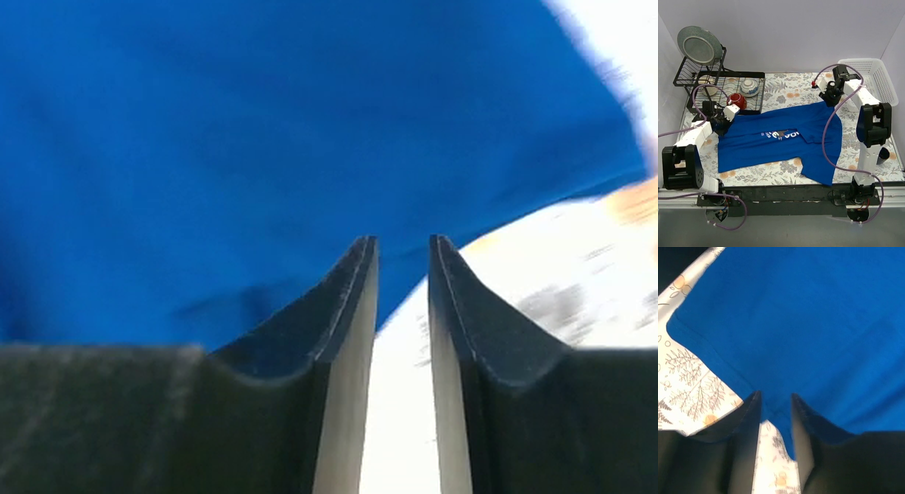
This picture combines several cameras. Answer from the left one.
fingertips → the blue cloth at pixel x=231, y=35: 8.4 cm.
